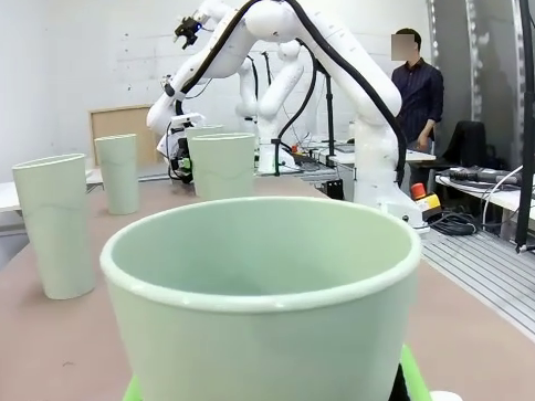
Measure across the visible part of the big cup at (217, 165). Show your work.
True size: about 8.3 cm
Endpoints: (192, 168), (253, 163)
Size in pixels = sqrt((253 - 192)^2 + (168 - 163)^2) = 61 px
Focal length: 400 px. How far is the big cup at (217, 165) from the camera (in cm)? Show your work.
Depth = focal length * true size / size in pixels = 400 * 8.3 / 61 = 54.4 cm
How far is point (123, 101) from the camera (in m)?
3.383
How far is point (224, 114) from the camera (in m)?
3.463
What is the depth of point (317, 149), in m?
2.649
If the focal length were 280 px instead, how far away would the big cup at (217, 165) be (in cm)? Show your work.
Depth = focal length * true size / size in pixels = 280 * 8.3 / 61 = 38.1 cm
